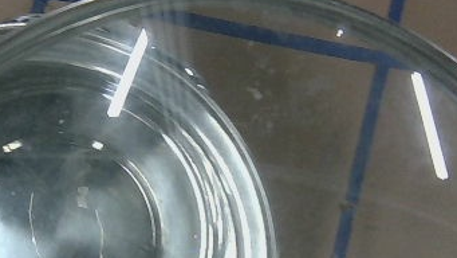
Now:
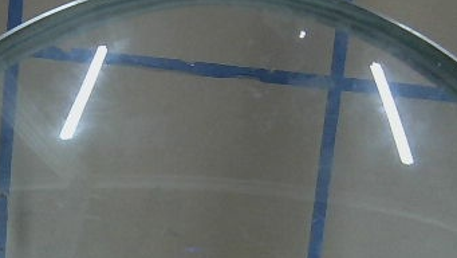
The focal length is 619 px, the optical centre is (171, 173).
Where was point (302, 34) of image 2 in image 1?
out of view
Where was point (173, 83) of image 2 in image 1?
out of view
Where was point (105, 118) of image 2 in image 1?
out of view
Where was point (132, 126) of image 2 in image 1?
out of view
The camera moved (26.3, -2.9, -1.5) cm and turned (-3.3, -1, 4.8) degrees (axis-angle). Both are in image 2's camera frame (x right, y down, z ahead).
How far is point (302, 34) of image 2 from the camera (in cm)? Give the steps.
Same point in image 1: out of view, so can't triangulate
Estimated depth ~ 43.5 cm
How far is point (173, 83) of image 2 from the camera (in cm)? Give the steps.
Same point in image 1: out of view, so can't triangulate
Estimated depth ~ 44.6 cm
